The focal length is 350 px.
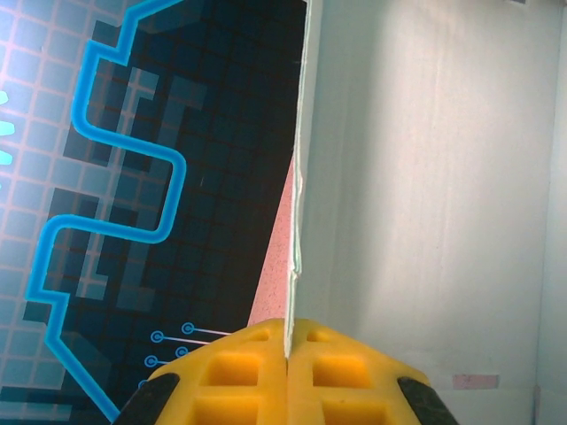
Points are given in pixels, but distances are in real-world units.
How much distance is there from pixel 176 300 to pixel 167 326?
39mm

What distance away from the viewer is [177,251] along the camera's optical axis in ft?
1.583

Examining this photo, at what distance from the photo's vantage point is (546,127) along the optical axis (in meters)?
0.124

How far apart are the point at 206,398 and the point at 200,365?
1.0 centimetres

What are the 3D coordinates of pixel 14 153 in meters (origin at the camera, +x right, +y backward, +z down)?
(-0.328, -0.417, -0.071)

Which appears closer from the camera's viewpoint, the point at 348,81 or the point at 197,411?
the point at 197,411

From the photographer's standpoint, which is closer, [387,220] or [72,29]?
[387,220]

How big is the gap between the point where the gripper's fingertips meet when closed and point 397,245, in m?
0.047

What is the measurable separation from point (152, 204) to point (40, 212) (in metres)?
0.135

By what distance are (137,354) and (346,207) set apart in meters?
0.479

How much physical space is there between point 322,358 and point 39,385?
21.35 inches

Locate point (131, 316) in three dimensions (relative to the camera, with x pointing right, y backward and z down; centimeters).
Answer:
(-21.0, -47.4, 14.5)

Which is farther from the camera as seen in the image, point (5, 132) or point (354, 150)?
point (5, 132)

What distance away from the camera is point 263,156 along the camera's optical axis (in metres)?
0.502

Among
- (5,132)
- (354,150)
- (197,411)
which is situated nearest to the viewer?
(197,411)

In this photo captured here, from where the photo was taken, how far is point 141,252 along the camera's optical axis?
46.9 centimetres

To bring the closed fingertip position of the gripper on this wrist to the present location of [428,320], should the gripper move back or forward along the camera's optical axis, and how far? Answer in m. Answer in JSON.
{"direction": "forward", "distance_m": 0.021}

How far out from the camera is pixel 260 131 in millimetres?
497

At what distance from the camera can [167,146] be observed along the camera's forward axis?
1.524 ft

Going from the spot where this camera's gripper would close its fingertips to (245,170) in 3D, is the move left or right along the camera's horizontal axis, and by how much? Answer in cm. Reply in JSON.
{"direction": "left", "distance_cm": 5.5}

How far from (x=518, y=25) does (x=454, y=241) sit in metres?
0.084

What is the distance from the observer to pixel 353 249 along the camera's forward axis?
0.110 metres

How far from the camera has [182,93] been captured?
1.519 feet

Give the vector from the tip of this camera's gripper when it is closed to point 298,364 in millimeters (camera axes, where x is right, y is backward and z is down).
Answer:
(2, 26, -5)

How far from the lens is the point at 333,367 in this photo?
0.071 m

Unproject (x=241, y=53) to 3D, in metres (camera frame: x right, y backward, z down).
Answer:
(-0.059, -0.478, -0.221)

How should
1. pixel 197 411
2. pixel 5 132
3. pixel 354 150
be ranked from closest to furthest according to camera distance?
1. pixel 197 411
2. pixel 354 150
3. pixel 5 132
